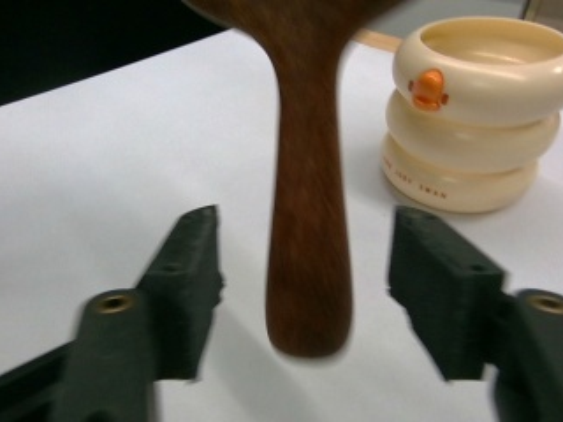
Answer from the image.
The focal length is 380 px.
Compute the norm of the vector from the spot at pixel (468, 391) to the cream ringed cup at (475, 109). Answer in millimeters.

About 140 mm.

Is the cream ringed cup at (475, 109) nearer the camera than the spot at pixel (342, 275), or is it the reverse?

The spot at pixel (342, 275).

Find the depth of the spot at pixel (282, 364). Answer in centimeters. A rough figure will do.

About 19 cm.

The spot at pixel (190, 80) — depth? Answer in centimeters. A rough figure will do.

About 44 cm.

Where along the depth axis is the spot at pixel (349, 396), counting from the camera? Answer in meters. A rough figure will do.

About 0.18 m.

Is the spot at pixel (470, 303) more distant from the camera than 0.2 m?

No.

